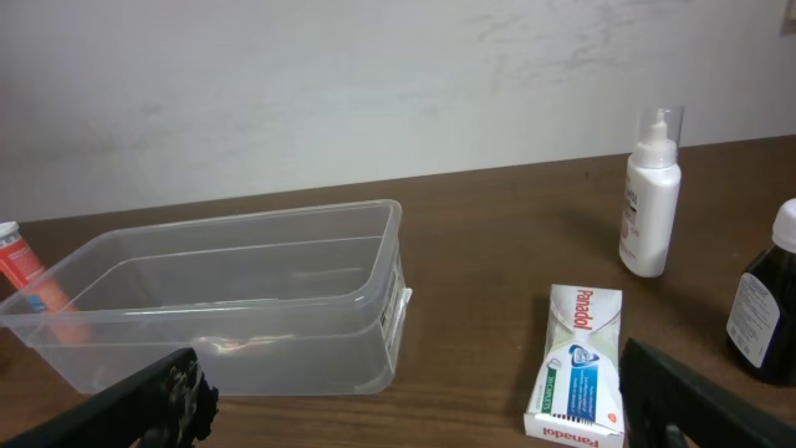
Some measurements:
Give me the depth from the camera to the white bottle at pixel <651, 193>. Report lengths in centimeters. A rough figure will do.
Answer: Approximately 30 cm.
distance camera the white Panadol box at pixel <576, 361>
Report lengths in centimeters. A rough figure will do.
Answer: Approximately 25 cm.
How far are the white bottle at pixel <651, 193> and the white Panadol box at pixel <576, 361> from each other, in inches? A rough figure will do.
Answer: Approximately 6 in.
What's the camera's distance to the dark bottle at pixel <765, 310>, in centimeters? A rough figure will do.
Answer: Approximately 23 cm.
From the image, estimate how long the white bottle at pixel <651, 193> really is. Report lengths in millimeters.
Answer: Approximately 139 mm.
